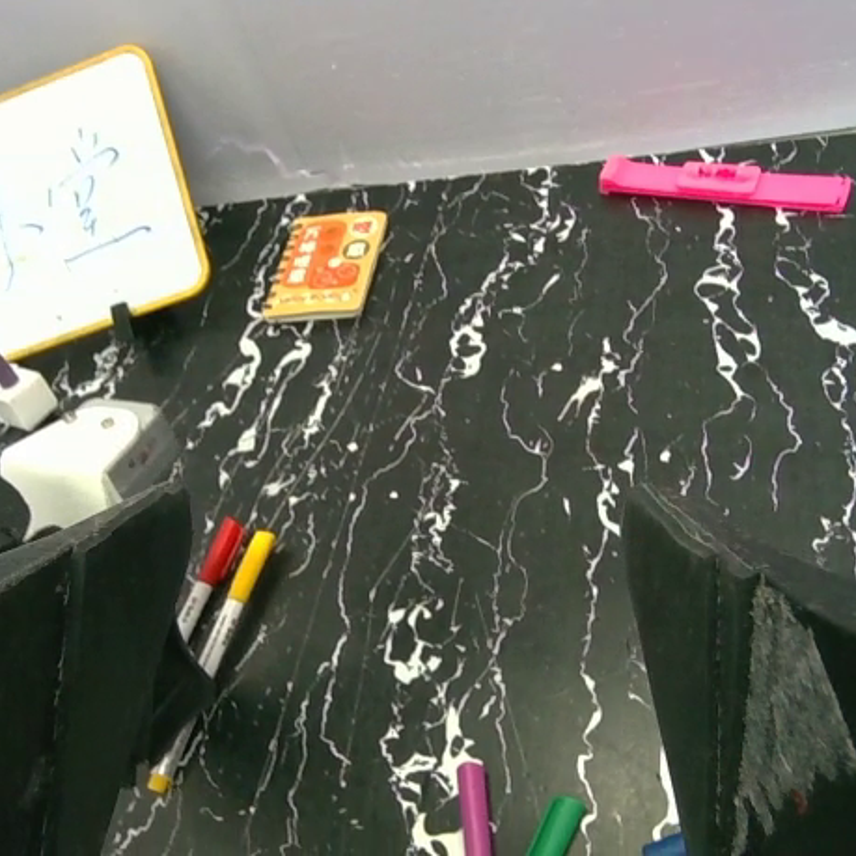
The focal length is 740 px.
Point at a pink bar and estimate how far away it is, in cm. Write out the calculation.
Pixel: (724, 183)
Endpoints: (601, 172), (847, 193)
Size in pixels = √((847 - 601)² + (193 - 172)²) = 247 px
Real size ≈ 15.7 cm
Depth = focal length · real size / size in pixels = 740 · 15.7 / 247 = 47.0 cm
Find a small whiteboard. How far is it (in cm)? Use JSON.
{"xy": [36, 207], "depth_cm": 58.3}
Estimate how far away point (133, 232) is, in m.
0.569
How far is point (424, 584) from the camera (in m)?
0.393
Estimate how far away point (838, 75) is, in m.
0.480
